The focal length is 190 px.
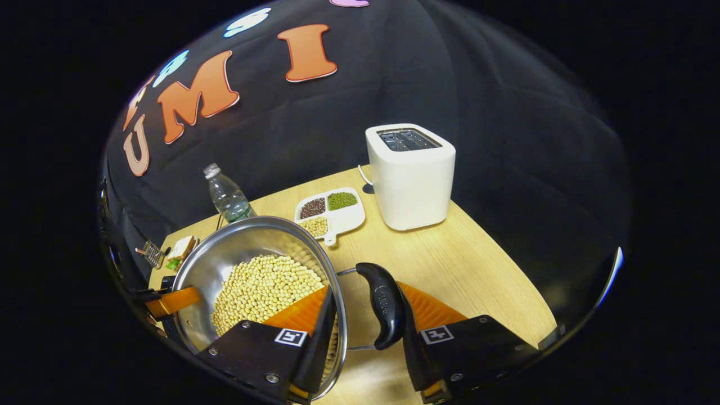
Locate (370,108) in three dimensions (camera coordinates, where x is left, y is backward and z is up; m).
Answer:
(-0.032, -0.536, 0.386)

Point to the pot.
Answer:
(242,236)

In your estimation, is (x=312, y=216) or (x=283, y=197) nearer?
(x=312, y=216)

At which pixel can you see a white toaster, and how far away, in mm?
[410,174], 235 mm

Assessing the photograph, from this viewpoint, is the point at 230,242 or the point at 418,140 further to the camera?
the point at 418,140

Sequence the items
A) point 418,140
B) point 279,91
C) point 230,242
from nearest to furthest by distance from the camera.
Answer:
point 230,242, point 418,140, point 279,91

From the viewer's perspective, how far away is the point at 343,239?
13.19 inches

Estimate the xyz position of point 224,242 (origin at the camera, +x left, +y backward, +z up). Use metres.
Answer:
(0.198, -0.203, -0.059)

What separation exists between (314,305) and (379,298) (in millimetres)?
44

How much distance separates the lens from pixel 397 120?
578mm

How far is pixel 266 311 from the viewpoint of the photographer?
0.505 ft

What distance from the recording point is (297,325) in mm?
74

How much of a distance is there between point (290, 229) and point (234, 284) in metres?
0.143

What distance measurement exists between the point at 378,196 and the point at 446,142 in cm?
17.4

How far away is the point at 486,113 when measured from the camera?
1.449 ft

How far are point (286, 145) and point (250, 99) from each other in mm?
238

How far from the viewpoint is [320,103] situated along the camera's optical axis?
0.489 meters

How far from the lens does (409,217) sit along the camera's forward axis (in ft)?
0.936

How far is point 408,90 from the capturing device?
1.659 ft
